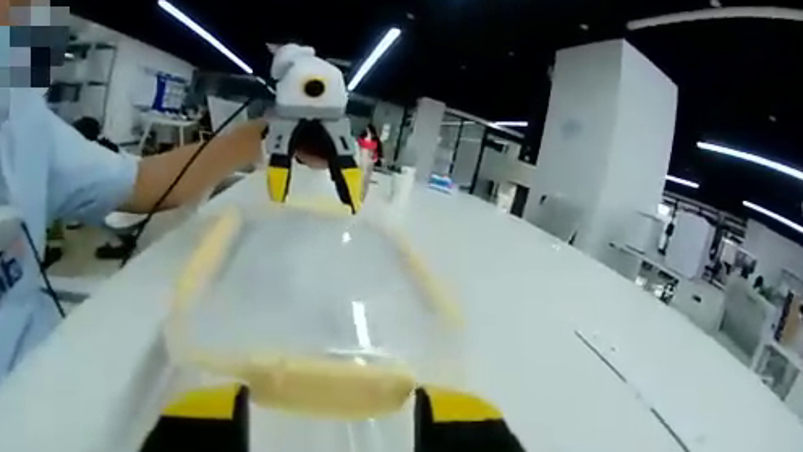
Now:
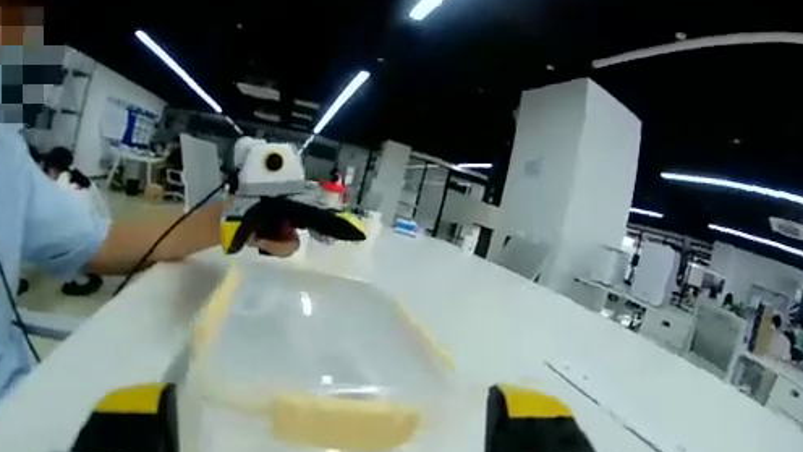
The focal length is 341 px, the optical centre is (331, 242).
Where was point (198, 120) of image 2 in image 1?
[229, 82]
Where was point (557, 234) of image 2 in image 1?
[593, 196]
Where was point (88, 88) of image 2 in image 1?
[114, 59]
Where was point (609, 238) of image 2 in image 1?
[645, 205]
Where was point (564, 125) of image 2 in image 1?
[599, 86]
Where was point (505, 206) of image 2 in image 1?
[541, 165]
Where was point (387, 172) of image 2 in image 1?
[423, 128]
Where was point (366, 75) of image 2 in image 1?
[398, 32]
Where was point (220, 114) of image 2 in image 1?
[251, 75]
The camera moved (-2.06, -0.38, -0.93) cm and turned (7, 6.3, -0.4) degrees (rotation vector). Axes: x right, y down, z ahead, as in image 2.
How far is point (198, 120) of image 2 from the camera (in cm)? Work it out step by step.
Same point in image 1: (229, 82)
Lens distortion: too large to triangulate
Depth by eye ~ 574.5 cm
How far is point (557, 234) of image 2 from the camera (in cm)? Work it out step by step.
Same point in image 1: (593, 196)
Lens distortion: too large to triangulate
Depth by eye ~ 249.0 cm
